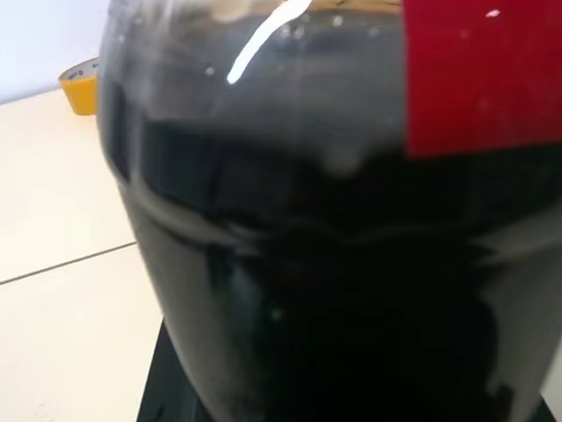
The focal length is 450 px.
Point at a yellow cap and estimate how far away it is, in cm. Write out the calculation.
Location: (79, 80)
Edges: (62, 86), (96, 86)
Span in the image = 96 - 62 = 34 px
Real span ≈ 3.0 cm
Distance = focal length * real span / span in the image = 450 * 3.0 / 34 = 39.7 cm
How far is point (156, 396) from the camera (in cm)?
6.5
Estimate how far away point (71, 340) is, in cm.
19.2
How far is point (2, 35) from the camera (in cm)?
50.3
